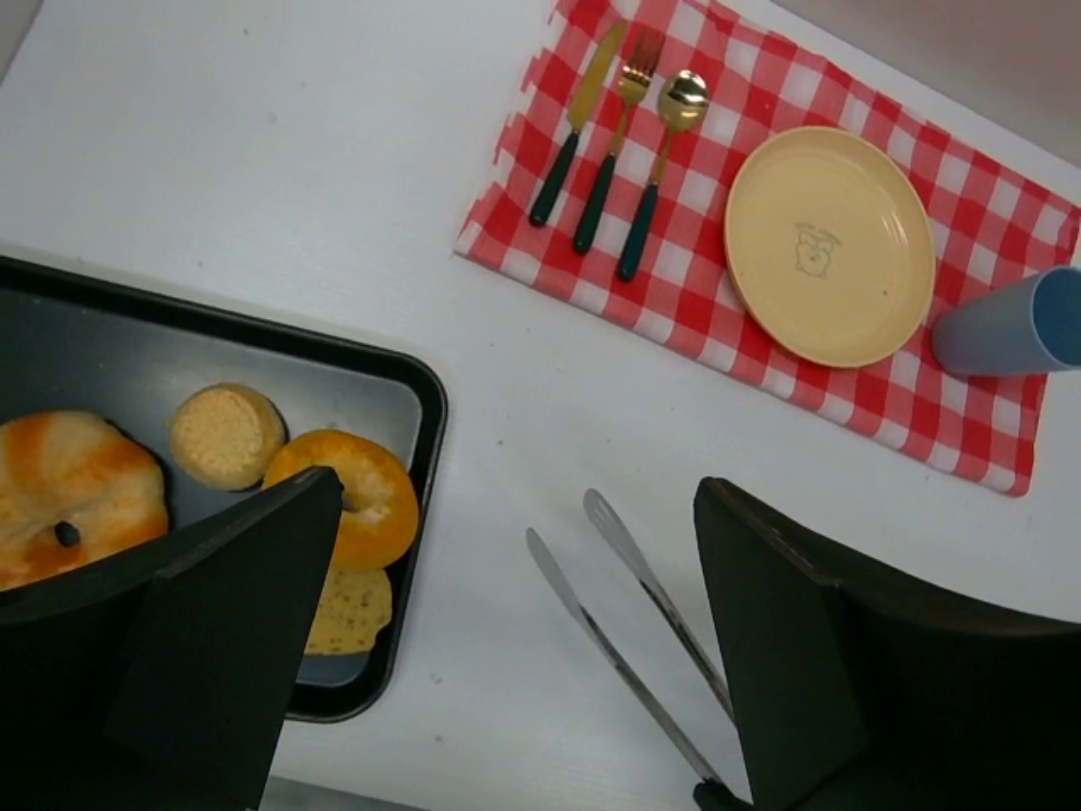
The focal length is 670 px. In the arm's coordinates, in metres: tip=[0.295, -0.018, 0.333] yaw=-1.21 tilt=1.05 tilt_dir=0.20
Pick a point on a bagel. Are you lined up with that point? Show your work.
Bagel: at (80, 489)
Where the gripper would land if lowered vertically: (411, 498)
Gap right in the picture ≈ -0.184 m
Gap up in the picture ≈ 0.002 m
Picture right, in the arm's axes = (cos(yaw), sin(yaw)) = (cos(-1.21), sin(-1.21)) = (0.353, -0.936)
Picture up, in the arm's axes = (-sin(yaw), cos(yaw)) = (0.936, 0.353)
Move = gap right · picture right + gap up · picture up = -0.184 · (0.353, -0.936) + 0.002 · (0.936, 0.353) = (-0.063, 0.173) m
New position = tip + move = (0.295, -0.018) + (-0.063, 0.173) = (0.232, 0.155) m
Length of the move = √((-0.063)² + 0.173²) = 0.184 m
Lined up (within 0.02 m)? 0.184 ≥ 0.02, so no
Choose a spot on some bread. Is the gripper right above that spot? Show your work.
Bread: at (227, 431)
Where the gripper would land if lowered vertically: (411, 498)
Gap right in the picture ≈ -0.111 m
Gap up in the picture ≈ 0.038 m
Picture right, in the arm's axes = (cos(yaw), sin(yaw)) = (cos(-1.21), sin(-1.21)) = (0.353, -0.936)
Picture up, in the arm's axes = (-sin(yaw), cos(yaw)) = (0.936, 0.353)
Move = gap right · picture right + gap up · picture up = -0.111 · (0.353, -0.936) + 0.038 · (0.936, 0.353) = (-0.004, 0.117) m
New position = tip + move = (0.295, -0.018) + (-0.004, 0.117) = (0.291, 0.099) m
Length of the move = √((-0.004)² + 0.117²) = 0.117 m
Lined up (within 0.02 m)? 0.117 ≥ 0.02, so no
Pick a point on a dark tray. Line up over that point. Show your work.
Dark tray: at (119, 353)
Where the gripper would land if lowered vertically: (411, 498)
Gap right in the picture ≈ -0.185 m
Gap up in the picture ≈ 0.089 m
Picture right, in the arm's axes = (cos(yaw), sin(yaw)) = (cos(-1.21), sin(-1.21)) = (0.353, -0.936)
Picture up, in the arm's axes = (-sin(yaw), cos(yaw)) = (0.936, 0.353)
Move = gap right · picture right + gap up · picture up = -0.185 · (0.353, -0.936) + 0.089 · (0.936, 0.353) = (0.018, 0.205) m
New position = tip + move = (0.295, -0.018) + (0.018, 0.205) = (0.313, 0.187) m
Length of the move = √(0.018² + 0.205²) = 0.206 m
Lined up to begin with (within 0.02 m)? 0.206 ≥ 0.02, so no
